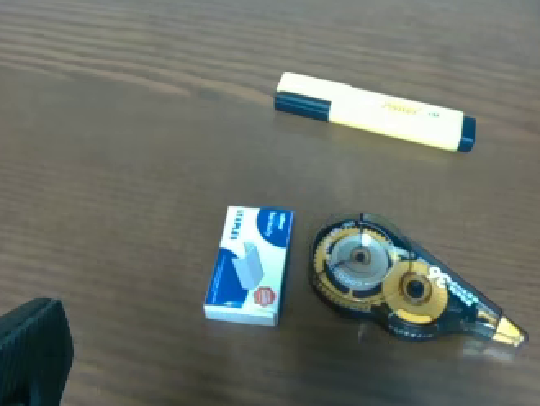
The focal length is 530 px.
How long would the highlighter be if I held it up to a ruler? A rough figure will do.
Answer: Taking its longest dimension, the highlighter measures about 115 mm.
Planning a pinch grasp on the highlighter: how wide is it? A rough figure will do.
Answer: The highlighter is approximately 23 mm in width.
